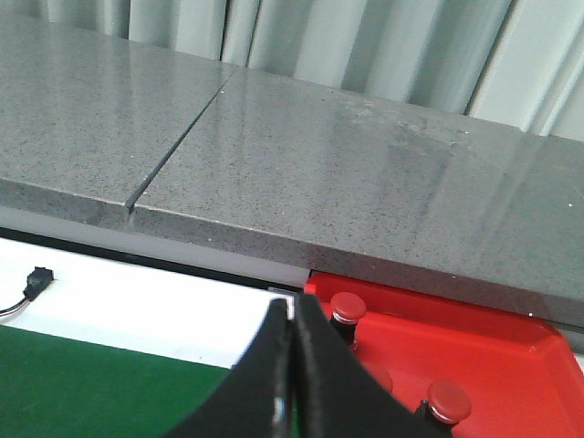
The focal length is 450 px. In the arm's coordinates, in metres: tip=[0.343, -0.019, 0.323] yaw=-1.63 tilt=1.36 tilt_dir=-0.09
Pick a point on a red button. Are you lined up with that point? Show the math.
Red button: at (449, 401)
Spot straight below the gripper: below the picture
Error right in the picture ≈ 0.172 m
Error up in the picture ≈ 0.161 m
Picture right, in the arm's axes = (cos(yaw), sin(yaw)) = (cos(-1.63), sin(-1.63)) = (-0.059, -0.998)
Picture up, in the arm's axes = (-sin(yaw), cos(yaw)) = (0.998, -0.059)
Move = error right × picture right + error up × picture up = 0.172 × (-0.059, -0.998) + 0.161 × (0.998, -0.059) = (0.151, -0.181) m
Goal = tip + move = (0.343, -0.019) + (0.151, -0.181) = (0.494, -0.200) m
Length of the move = √(0.151² + (-0.181)²) = 0.236 m
Lined up (within 0.02 m)? 0.236 ≥ 0.02, so no
